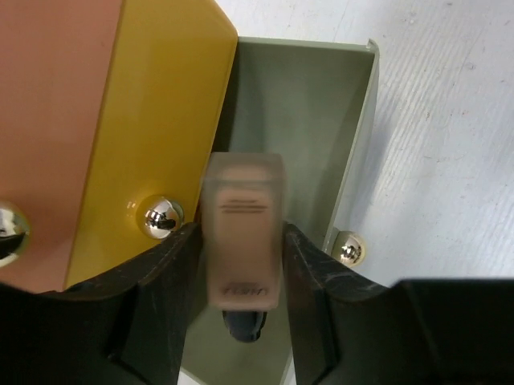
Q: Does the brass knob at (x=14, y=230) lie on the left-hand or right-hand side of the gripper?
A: left
